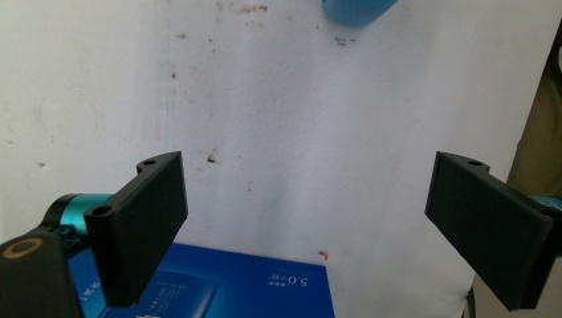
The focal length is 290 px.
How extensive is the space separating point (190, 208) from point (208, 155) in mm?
53

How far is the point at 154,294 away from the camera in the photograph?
0.656ft

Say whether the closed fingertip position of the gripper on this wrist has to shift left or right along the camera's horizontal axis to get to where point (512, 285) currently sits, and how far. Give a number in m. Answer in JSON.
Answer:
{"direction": "right", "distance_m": 0.046}

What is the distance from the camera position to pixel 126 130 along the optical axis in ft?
0.801

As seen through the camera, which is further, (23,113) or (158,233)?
(23,113)

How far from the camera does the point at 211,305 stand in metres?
0.200

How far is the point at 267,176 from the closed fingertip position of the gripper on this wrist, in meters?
0.139

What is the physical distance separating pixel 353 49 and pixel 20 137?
0.962 ft

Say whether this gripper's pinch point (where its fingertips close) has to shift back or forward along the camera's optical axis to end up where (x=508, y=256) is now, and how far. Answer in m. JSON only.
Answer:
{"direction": "back", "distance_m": 0.042}

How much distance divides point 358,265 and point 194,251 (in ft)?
0.497

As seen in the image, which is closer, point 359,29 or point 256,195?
point 359,29

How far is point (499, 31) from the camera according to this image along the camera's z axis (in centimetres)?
21.8

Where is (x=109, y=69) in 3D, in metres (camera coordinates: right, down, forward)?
(-0.140, -0.073, 0.233)

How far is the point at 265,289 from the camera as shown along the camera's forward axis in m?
0.224

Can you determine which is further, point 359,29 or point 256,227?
point 256,227

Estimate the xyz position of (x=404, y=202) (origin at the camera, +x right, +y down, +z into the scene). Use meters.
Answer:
(0.110, 0.039, 0.251)

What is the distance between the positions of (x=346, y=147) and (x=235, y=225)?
12.1 centimetres

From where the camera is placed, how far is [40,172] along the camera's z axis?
256mm

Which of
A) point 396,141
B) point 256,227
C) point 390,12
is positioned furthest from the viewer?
point 256,227

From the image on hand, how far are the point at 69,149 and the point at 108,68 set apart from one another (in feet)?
0.264

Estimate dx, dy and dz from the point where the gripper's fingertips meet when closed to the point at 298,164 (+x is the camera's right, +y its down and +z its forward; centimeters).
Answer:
(0.6, -0.1, 13.4)

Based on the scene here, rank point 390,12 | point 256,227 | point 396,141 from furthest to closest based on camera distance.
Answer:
point 256,227 > point 396,141 > point 390,12

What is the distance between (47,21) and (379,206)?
0.313 m

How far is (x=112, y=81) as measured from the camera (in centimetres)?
23.5

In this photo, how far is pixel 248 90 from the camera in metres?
0.234

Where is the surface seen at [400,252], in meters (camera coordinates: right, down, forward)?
(0.111, 0.086, 0.261)

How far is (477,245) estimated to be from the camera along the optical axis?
0.080 m
